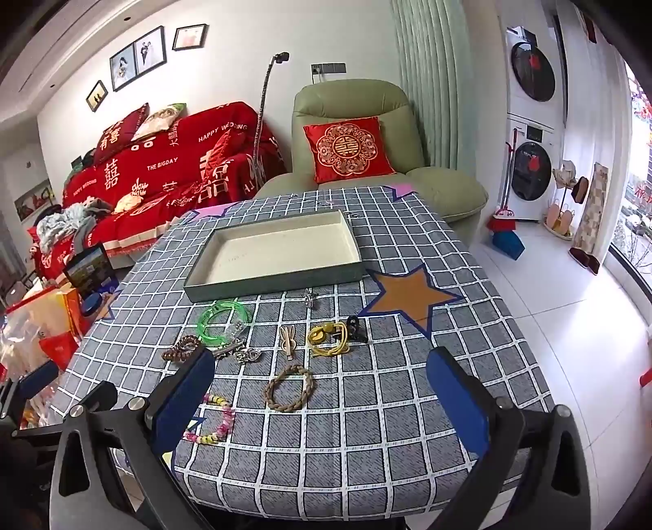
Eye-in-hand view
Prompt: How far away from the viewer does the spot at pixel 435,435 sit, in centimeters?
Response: 19 cm

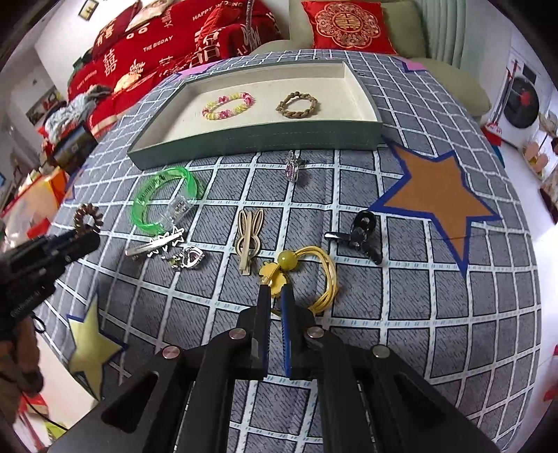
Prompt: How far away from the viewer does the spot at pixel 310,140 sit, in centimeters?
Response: 18 cm

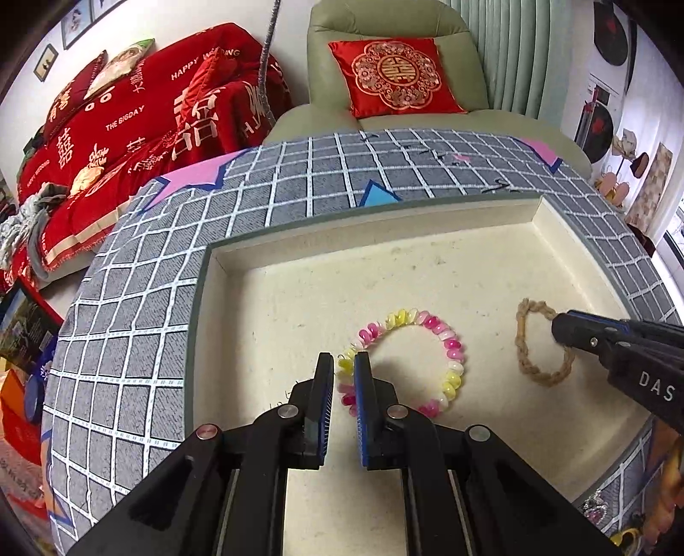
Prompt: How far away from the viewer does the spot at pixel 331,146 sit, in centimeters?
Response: 32 cm

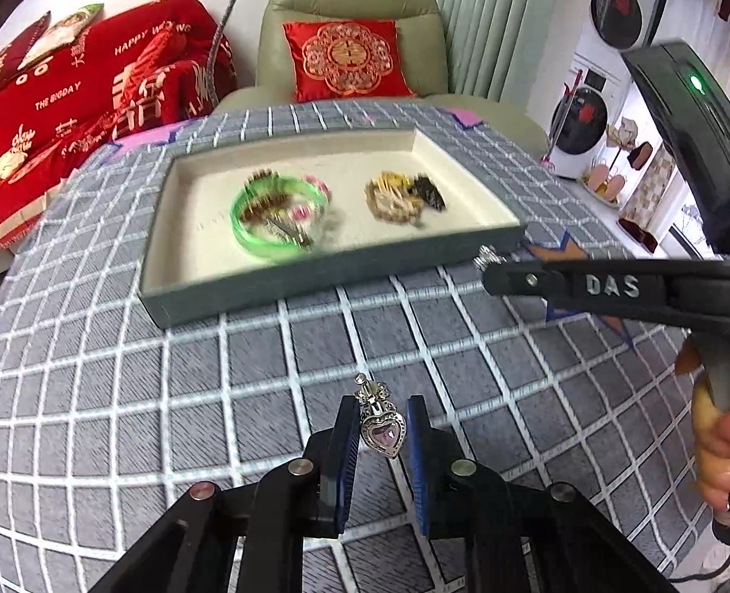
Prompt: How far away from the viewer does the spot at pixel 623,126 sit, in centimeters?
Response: 144 cm

